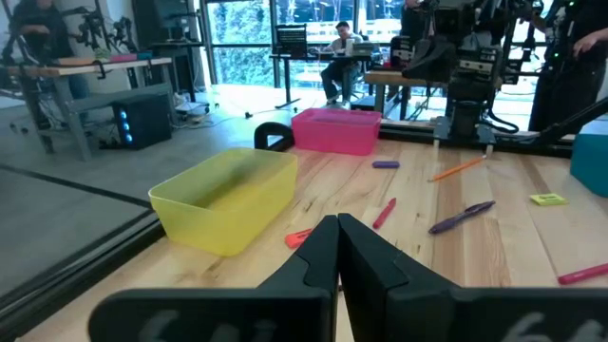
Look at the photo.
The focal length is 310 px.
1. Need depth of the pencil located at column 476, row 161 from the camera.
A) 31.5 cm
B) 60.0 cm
B
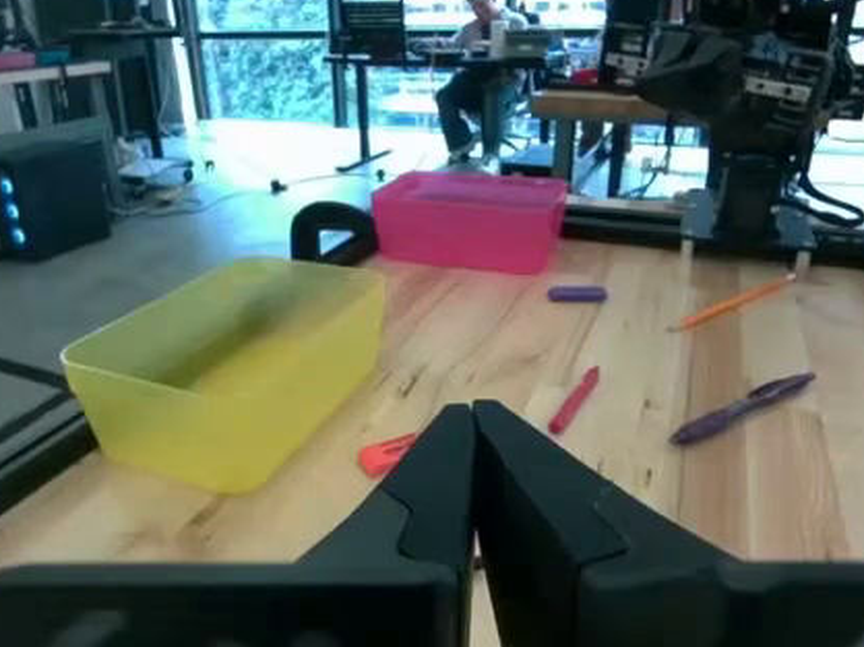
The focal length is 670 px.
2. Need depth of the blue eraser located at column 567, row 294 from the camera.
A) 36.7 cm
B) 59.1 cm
B
